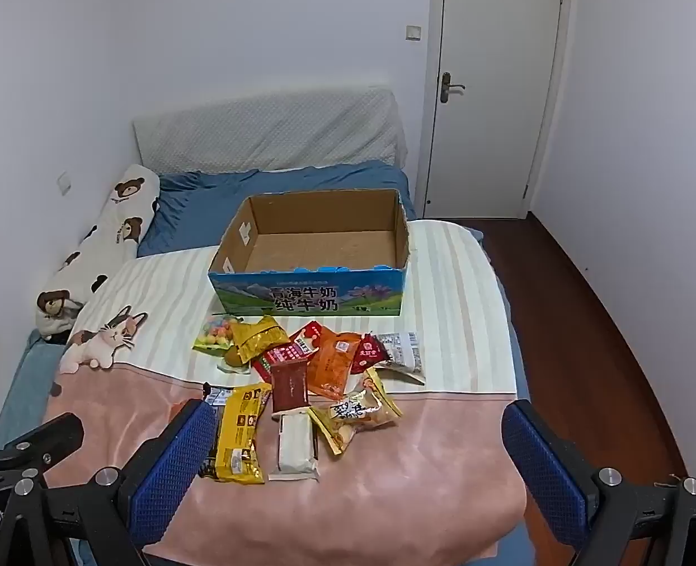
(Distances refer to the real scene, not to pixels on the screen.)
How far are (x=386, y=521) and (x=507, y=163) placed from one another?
2.29 m

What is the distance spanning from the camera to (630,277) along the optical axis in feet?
4.51

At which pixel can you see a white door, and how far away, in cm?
(494, 78), 168.1 cm

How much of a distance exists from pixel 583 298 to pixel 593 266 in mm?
205

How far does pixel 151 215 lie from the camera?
1.48 meters

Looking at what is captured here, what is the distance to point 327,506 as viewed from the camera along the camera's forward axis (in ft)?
1.30

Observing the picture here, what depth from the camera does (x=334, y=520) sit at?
0.38 meters

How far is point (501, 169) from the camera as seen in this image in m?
2.11

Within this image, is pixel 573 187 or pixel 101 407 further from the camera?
pixel 573 187

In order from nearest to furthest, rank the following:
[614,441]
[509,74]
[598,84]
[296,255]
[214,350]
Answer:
[214,350] → [296,255] → [614,441] → [598,84] → [509,74]

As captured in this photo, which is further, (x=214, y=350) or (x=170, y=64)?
(x=170, y=64)

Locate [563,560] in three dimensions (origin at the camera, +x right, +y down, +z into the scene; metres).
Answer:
(0.710, 0.907, 0.690)

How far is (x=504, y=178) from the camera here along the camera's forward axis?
2160 millimetres

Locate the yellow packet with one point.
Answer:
(240, 433)

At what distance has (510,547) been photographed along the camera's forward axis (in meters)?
0.46

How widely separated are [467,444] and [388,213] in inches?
19.50

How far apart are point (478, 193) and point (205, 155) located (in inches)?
70.41

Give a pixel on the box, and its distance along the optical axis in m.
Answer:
(314, 259), 0.726 m

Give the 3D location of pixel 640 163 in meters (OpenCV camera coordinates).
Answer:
(1.442, -0.626, 1.183)

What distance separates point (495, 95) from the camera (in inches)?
69.01
